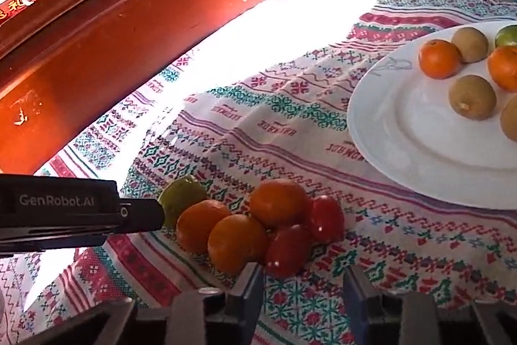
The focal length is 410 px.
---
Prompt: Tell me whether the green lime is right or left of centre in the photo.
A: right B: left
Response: A

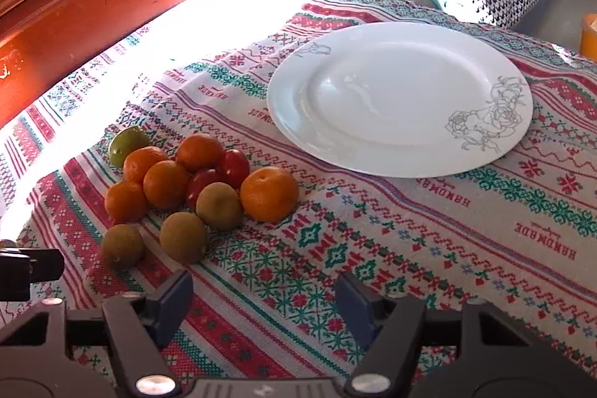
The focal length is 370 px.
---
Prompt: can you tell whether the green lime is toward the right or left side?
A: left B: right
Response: A

